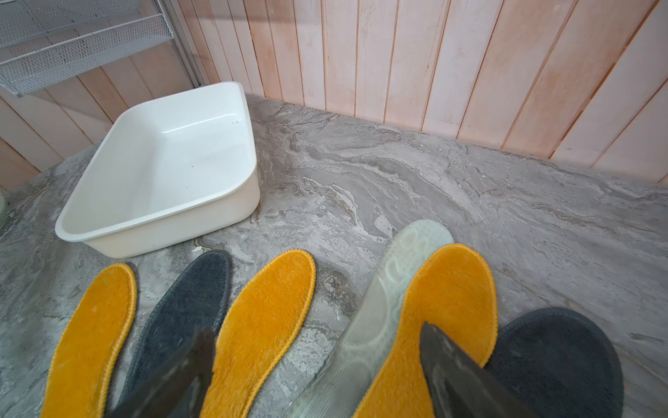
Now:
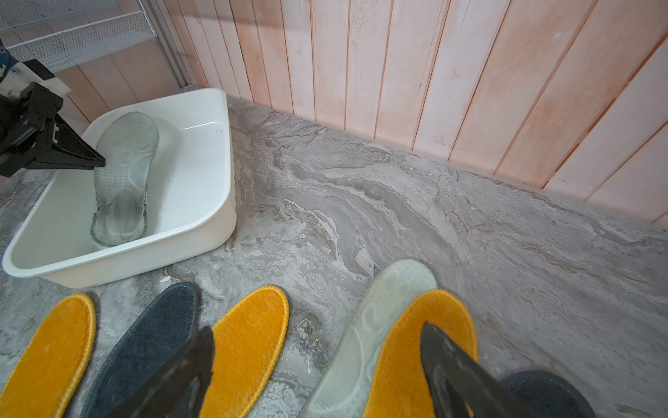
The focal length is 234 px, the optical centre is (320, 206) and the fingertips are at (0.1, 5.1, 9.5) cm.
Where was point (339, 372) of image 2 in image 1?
[367, 316]
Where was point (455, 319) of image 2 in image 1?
[473, 267]
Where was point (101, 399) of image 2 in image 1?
[149, 346]
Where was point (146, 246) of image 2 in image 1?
[182, 213]
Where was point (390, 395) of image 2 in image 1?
[416, 331]
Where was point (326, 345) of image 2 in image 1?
[352, 296]
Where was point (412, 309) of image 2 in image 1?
[432, 260]
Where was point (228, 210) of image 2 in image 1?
[253, 184]
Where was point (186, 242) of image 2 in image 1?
[215, 212]
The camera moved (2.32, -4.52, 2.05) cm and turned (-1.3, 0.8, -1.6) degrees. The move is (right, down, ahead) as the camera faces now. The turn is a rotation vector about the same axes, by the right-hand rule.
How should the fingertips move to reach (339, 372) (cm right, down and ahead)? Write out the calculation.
In image 1: (367, 316)
Lens distortion: small
With the camera's turn undone = (367, 316) rotated by (1.3, -0.8, 1.6) degrees = (360, 311)
Disparity in y = 311 − 372 = -61 px
Pixels from centre = 311 − 206 = 105 px
Depth = (focal length × move down − pixels from centre × move ahead) / disparity = (234 × (-4.52) − 105 × 2.05) / (-61) = (-1057.68 − 215.25) / (-61) = -1272.93 / (-61) = 20.9 cm
Right of the camera ≈ 1.8 cm
Down from the camera ≈ 13.8 cm
Offset = (right, down, depth) − fingertips = (1.8, 13.8, 20.9) − (0.1, 5.1, 9.5) = (1.7, 8.7, 11.4) cm
Between the fingers? no
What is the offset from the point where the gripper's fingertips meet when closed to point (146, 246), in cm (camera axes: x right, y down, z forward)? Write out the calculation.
In image 1: (182, 213)
Lens distortion: small
With the camera's turn undone = (182, 213) rotated by (1.3, -0.8, 1.6) degrees = (178, 204)
Disparity in y = 204 − 246 = -42 px
Pixels from centre = 204 − 206 = -2 px
Depth = (focal length × move down − pixels from centre × move ahead) / disparity = (234 × (-4.52) − (-2) × 2.05) / (-42) = (-1057.68 − (-4.1)) / (-42) = -1053.58 / (-42) = 25.1 cm
Right of the camera ≈ -18.6 cm
Down from the camera ≈ 4.1 cm
Offset = (right, down, depth) − fingertips = (-18.6, 4.1, 25.1) − (0.1, 5.1, 9.5) = (-18.7, -1.0, 15.6) cm
Between the fingers? no
